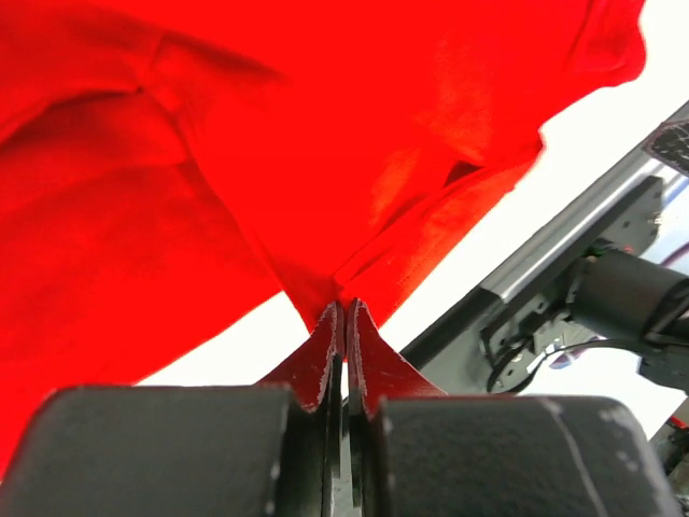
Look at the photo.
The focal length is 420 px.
Where along the depth axis is point <582, 161>, counting from the camera? Roughly is fine. Answer: roughly 28 centimeters
Point <671, 210> — depth? Roughly is fine. Answer: roughly 38 centimeters
Can you tell if point <238, 168> is closer to the camera than point <587, 100>? Answer: yes
In this picture, how far from the camera is point <416, 295>? Roughly is fine. Answer: roughly 24 centimeters
how far is point <416, 295> from point <171, 57> in real life
Roughly is fine. Answer: roughly 17 centimeters
What's the spatial distance between point <238, 168> and point <671, 210>? Roughly is fine. Answer: roughly 41 centimeters
Please report the distance between the lens and point <171, 57>. Roughly is fine. Answer: roughly 12 centimeters
